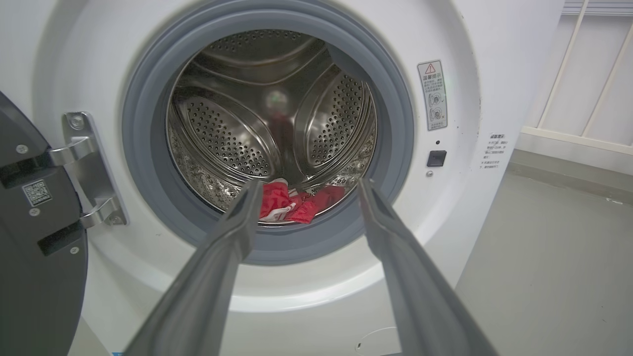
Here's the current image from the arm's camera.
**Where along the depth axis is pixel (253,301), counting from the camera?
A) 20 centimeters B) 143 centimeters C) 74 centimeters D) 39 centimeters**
D

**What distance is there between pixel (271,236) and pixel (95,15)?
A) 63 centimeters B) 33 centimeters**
B

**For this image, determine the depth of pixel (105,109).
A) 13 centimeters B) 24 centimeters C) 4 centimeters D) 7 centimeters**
B

